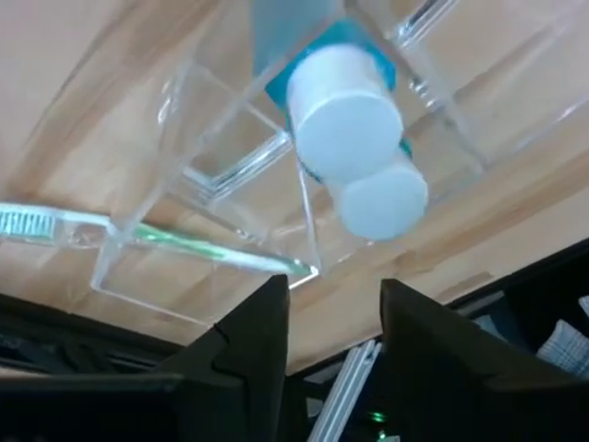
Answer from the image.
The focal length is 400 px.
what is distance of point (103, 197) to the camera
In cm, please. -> 21 cm.
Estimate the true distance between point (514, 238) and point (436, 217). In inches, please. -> 3 in.
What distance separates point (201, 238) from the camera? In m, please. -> 0.25 m.
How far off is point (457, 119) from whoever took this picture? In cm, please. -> 20 cm.
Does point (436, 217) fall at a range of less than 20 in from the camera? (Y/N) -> Y.
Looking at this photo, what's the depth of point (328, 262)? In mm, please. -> 279 mm.
